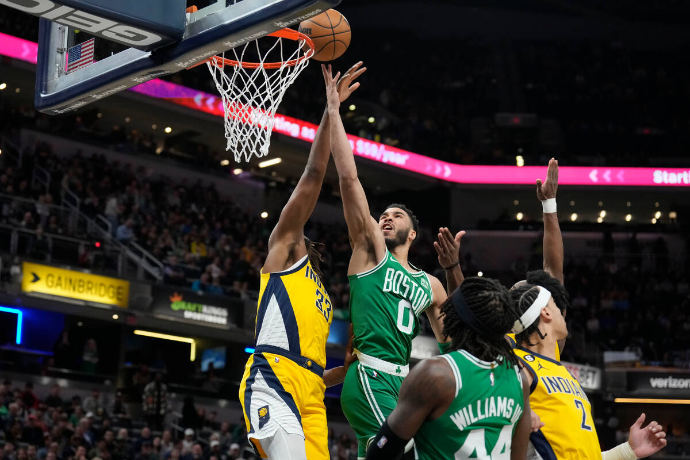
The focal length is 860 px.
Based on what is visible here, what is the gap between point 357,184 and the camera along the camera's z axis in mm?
5043

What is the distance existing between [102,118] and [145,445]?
13.4 meters

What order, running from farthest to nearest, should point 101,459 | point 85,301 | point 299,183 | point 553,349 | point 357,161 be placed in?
point 357,161
point 85,301
point 101,459
point 299,183
point 553,349

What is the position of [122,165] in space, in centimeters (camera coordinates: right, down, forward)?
(-612, -176, 2350)

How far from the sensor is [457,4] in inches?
1394

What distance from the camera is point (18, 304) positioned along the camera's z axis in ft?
57.4

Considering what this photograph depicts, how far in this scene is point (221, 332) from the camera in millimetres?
19922

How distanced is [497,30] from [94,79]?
32.8 metres

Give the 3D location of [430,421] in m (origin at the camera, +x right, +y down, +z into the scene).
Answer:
(0.34, 0.75, 3.34)

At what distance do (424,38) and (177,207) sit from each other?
647 inches

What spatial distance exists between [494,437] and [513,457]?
21cm

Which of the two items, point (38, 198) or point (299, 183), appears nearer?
point (299, 183)

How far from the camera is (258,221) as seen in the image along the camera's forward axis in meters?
25.1

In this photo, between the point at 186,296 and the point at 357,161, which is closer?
the point at 186,296

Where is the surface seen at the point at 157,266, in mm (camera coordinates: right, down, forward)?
(-4167, 810, 18984)

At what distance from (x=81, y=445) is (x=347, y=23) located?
28.7ft

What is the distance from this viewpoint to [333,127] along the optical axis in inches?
201

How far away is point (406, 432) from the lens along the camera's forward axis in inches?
128

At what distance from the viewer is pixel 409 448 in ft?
12.2

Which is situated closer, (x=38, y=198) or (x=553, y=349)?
(x=553, y=349)

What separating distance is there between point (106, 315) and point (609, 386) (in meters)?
13.0

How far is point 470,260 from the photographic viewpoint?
27328 millimetres

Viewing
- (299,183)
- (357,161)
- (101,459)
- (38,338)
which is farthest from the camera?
(357,161)
